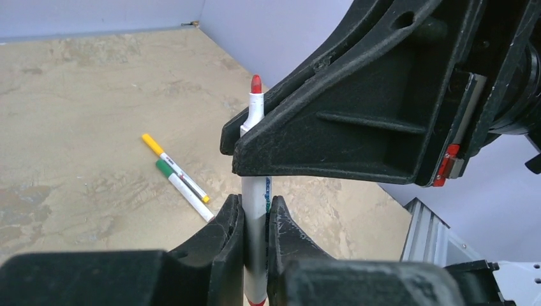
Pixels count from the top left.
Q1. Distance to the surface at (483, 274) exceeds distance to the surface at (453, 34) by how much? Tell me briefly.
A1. My estimate is 9.1 inches.

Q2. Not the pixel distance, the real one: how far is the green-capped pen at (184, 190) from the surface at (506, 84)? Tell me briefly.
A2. Around 14.2 inches, point to point.

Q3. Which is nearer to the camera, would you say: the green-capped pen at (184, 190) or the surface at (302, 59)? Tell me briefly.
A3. The green-capped pen at (184, 190) is closer.

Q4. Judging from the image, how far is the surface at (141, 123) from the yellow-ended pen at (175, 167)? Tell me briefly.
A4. It comes to 4.0 inches.

